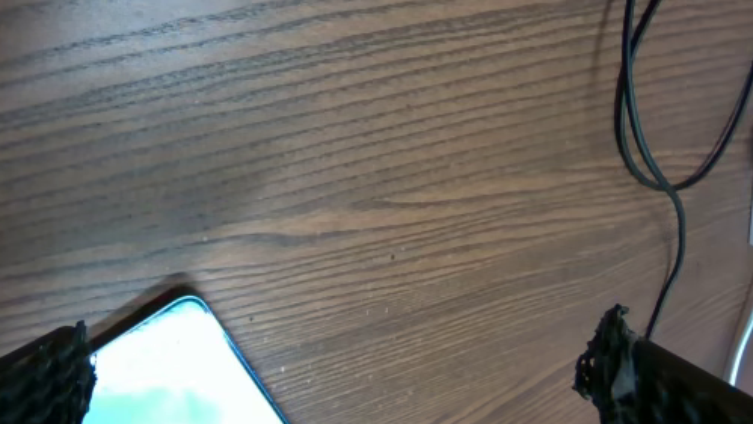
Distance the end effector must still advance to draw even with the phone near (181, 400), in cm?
8.2 centimeters
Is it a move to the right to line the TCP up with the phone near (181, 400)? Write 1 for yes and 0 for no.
0
